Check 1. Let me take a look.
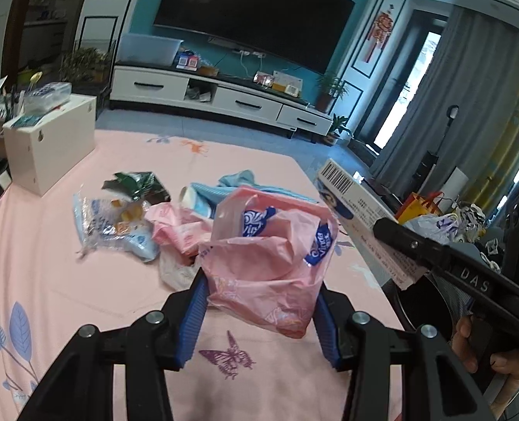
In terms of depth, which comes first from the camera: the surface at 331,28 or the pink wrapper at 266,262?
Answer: the pink wrapper at 266,262
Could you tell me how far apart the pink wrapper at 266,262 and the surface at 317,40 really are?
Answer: roughly 2.50 m
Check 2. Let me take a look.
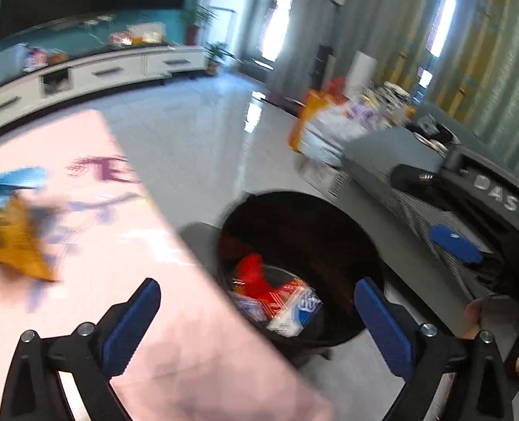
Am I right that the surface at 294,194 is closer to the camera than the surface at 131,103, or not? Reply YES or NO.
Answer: YES
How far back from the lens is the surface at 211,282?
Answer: roughly 0.23 m
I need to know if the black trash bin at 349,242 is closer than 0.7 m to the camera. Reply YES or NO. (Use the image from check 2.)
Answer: YES
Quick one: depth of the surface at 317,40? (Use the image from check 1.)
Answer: roughly 1.85 m
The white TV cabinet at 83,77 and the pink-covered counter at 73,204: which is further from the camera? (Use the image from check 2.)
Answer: the white TV cabinet
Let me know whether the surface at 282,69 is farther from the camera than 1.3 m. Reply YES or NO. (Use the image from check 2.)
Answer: YES
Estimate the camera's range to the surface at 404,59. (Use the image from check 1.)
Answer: roughly 2.18 m
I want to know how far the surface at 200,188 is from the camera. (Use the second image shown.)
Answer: roughly 0.95 m
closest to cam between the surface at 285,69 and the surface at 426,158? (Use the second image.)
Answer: the surface at 426,158
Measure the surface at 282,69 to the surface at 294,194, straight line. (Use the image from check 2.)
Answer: roughly 2.09 m
